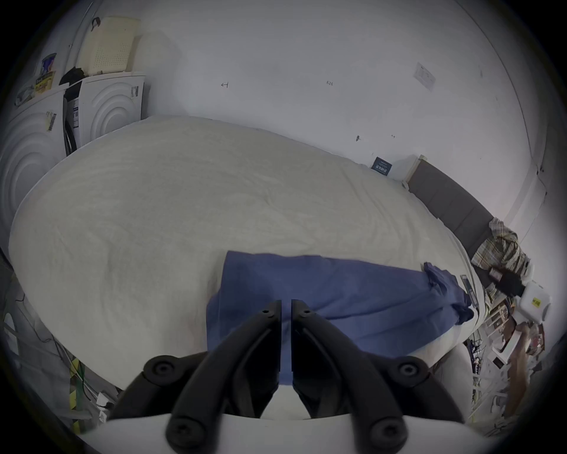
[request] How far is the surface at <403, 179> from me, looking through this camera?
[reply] Approximately 119.3 centimetres
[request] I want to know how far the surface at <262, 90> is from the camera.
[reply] Approximately 82.6 centimetres
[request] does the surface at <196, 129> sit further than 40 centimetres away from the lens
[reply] Yes
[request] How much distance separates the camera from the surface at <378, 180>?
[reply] Approximately 89.2 centimetres
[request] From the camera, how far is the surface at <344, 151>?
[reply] Approximately 109.3 centimetres
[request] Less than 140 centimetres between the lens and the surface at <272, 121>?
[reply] Yes
